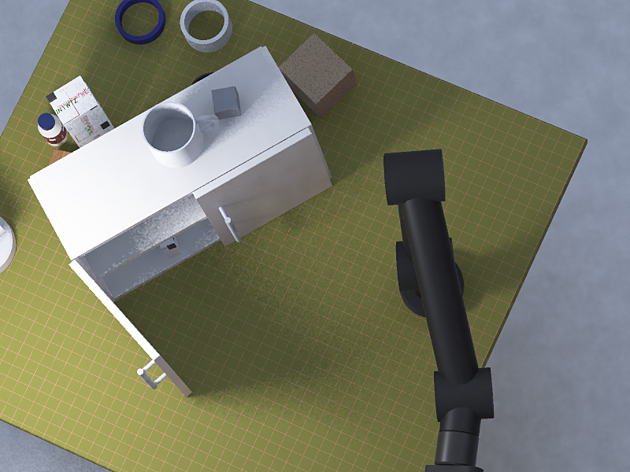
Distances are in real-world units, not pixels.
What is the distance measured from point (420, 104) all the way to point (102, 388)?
2.568 ft

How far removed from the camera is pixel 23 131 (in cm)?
447.0

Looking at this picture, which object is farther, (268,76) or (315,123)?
(315,123)

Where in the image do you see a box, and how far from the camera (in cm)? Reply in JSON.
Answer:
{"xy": [318, 75], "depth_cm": 433.7}

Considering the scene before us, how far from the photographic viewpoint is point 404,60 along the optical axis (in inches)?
210.84

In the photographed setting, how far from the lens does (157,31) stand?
4464mm

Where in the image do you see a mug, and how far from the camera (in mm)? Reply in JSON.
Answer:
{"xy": [175, 134], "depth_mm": 4077}

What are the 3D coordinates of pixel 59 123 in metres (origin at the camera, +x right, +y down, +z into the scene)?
(-0.472, -0.209, 4.394)

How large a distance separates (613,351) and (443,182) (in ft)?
4.174

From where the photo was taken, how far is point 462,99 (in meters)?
4.389

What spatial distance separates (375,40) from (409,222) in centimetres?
144.9

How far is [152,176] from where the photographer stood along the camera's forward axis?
4066 millimetres

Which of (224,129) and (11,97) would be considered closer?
(224,129)

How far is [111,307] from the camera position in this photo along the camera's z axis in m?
4.016

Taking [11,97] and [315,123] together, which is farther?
[11,97]

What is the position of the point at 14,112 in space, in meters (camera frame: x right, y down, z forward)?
(-0.566, -0.234, 4.481)

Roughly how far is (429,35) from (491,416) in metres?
1.511

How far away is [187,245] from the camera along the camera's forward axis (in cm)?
436.5

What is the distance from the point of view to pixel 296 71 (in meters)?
4.344
